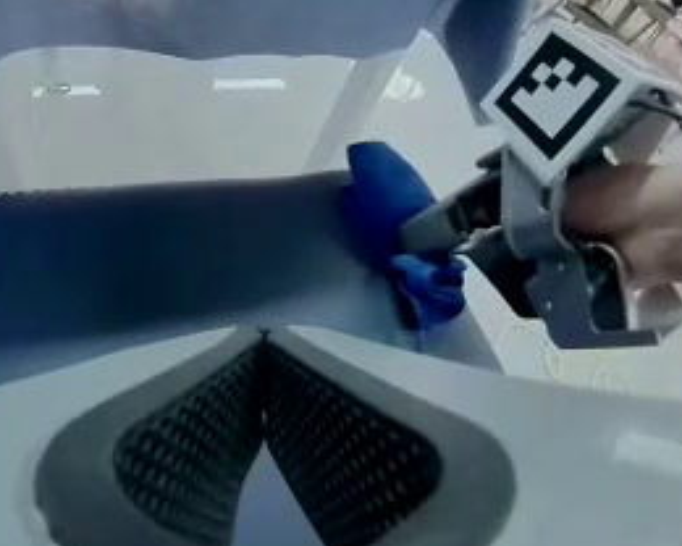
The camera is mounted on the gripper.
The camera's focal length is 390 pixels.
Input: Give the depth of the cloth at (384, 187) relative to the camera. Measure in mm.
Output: 310 millimetres
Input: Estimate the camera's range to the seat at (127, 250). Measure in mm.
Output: 245 millimetres
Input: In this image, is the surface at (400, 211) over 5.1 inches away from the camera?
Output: yes
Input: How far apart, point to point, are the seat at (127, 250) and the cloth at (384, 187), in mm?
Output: 197 millimetres
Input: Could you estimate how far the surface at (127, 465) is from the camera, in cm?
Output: 6.6 centimetres
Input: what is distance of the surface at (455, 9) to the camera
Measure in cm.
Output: 42.2 centimetres
